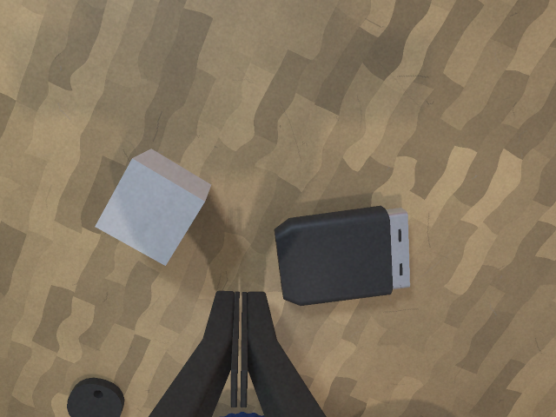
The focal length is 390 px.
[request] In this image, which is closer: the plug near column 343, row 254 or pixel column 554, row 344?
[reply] The plug near column 343, row 254.
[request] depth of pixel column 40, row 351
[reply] 15.4 centimetres.
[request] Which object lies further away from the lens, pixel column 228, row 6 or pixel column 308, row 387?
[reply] Pixel column 308, row 387.
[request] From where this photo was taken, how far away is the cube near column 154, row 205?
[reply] 11.6 centimetres.
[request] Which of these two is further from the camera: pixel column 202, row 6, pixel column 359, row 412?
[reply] Pixel column 359, row 412.
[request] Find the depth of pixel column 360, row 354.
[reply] 16.7 centimetres.
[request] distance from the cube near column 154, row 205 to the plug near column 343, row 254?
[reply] 7.0 centimetres.
